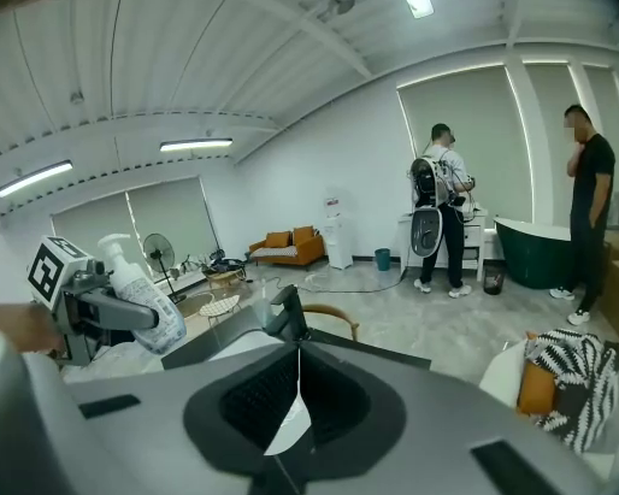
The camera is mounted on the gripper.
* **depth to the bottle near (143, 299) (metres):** 0.17
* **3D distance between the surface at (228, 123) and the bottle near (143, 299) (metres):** 3.05
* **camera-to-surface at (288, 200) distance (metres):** 3.62
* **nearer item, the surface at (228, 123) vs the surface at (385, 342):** surface at (385, 342)
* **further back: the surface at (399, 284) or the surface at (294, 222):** surface at (294, 222)
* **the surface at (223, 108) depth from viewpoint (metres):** 2.12
